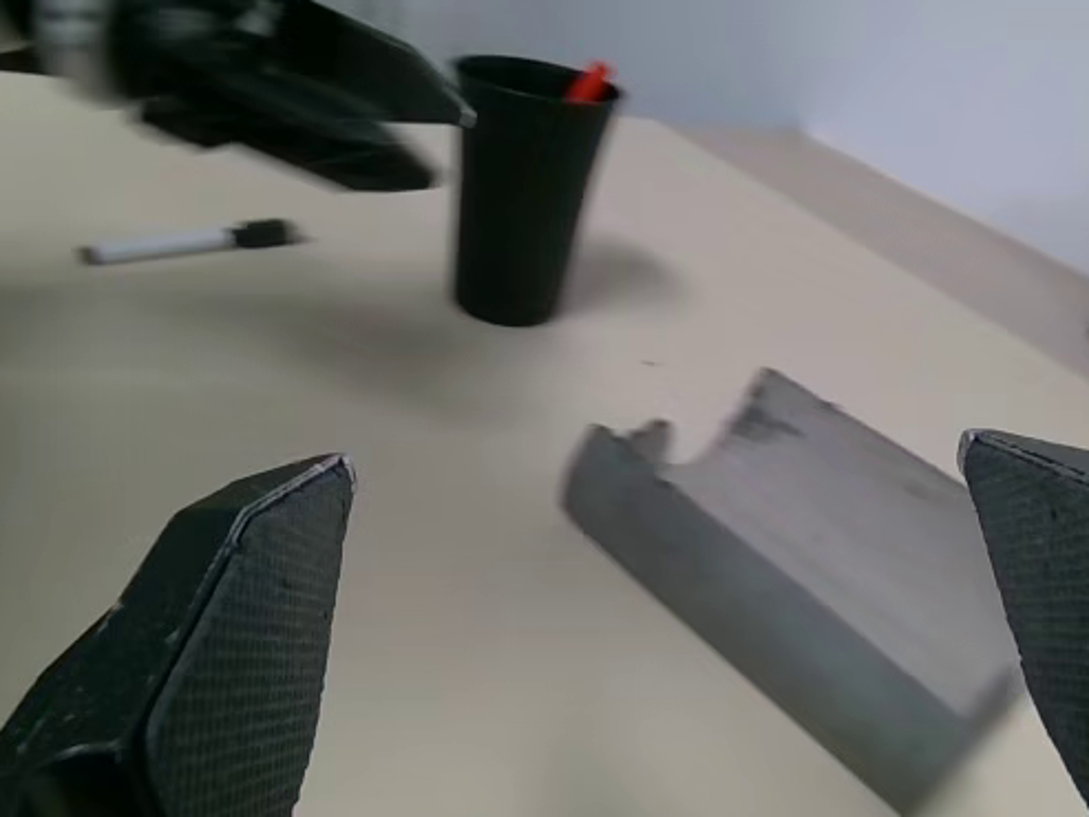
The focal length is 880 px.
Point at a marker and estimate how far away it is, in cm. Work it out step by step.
Pixel: (270, 230)
Edges: (83, 256), (297, 230)
Apparent size = √((297 - 83)² + (256 - 230)²) = 216 px
Real size ≈ 10.6 cm
Distance from the camera = focal length × real size / apparent size = 880 × 10.6 / 216 = 43.2 cm
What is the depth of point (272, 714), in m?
0.075
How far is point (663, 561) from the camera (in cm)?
28.5
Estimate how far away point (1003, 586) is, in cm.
9.4
